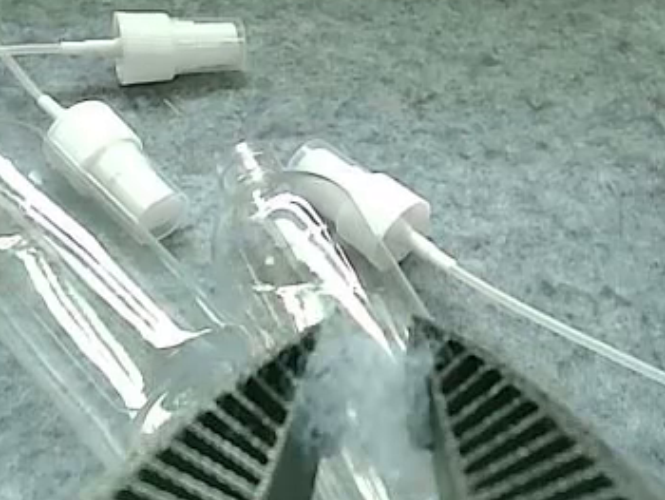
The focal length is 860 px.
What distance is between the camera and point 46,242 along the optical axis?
236mm

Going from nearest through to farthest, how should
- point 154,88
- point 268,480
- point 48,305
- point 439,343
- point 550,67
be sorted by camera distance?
point 268,480, point 439,343, point 48,305, point 154,88, point 550,67

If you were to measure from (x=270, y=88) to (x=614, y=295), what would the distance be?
0.130m

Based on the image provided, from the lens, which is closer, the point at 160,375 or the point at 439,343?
the point at 439,343

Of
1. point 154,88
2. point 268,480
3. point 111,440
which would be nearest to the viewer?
point 268,480

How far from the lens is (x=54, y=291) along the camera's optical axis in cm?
22.8

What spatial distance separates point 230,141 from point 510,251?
94 mm

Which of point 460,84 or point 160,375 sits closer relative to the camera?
point 160,375

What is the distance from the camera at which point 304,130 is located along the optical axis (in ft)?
0.911

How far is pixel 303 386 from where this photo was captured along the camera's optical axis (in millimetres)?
123

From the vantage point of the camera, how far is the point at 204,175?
26.0 centimetres

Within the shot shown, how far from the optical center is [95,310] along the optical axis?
22.4 cm

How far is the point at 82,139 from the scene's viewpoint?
23.7 cm

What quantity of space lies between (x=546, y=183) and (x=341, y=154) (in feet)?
0.221

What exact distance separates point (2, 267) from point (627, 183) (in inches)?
7.57

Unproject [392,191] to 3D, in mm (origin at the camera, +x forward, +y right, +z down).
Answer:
(236, 17, -16)

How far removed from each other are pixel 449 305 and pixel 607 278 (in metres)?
0.051

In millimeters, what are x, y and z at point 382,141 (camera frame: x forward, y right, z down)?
(278, 16, -35)

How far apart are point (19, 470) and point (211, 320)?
0.056 m

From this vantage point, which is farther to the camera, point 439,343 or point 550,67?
point 550,67

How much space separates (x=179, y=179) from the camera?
0.848ft

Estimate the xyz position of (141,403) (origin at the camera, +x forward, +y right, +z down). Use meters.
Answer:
(0.210, -0.046, 0.037)

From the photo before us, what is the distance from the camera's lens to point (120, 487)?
0.325 feet
